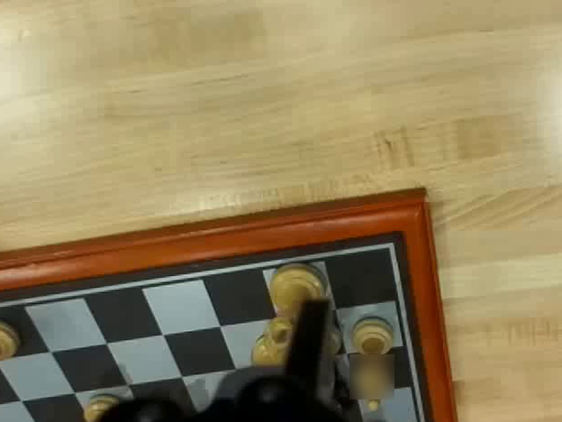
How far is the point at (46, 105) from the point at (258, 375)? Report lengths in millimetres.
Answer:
about 218 mm
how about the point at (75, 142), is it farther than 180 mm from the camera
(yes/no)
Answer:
yes
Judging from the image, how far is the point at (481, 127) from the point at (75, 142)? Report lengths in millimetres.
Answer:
about 239 mm
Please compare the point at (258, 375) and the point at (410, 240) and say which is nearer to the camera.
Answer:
the point at (410, 240)
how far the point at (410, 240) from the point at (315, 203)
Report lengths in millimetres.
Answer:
about 64 mm
